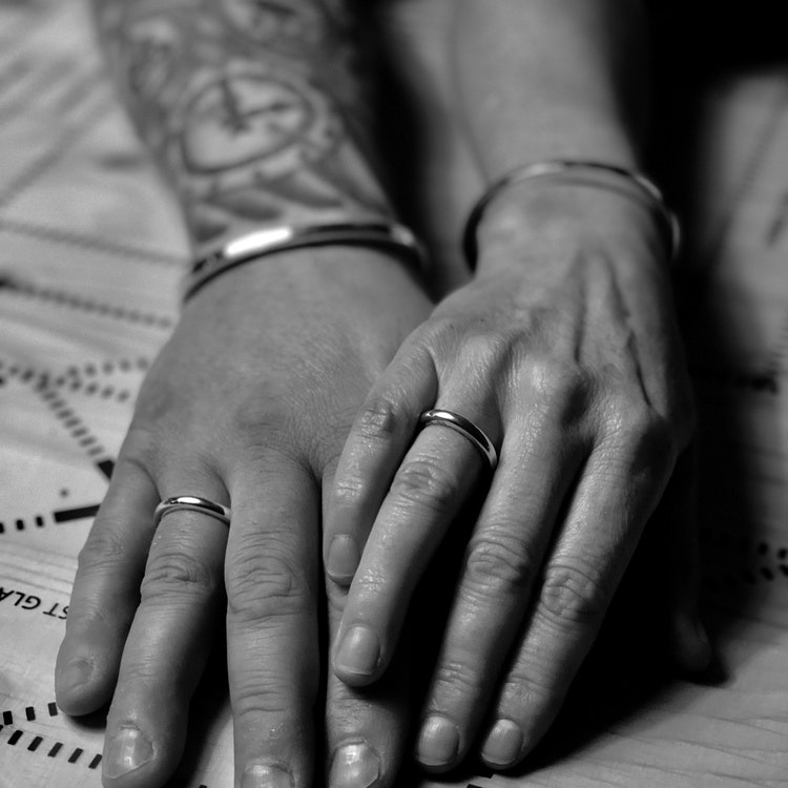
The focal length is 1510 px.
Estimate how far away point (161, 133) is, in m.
0.517
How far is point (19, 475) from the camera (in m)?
0.414
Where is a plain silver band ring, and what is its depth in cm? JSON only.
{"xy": [462, 431], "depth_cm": 35.4}
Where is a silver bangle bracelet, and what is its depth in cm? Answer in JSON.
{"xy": [304, 241], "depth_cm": 44.4}
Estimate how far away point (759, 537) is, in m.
0.404
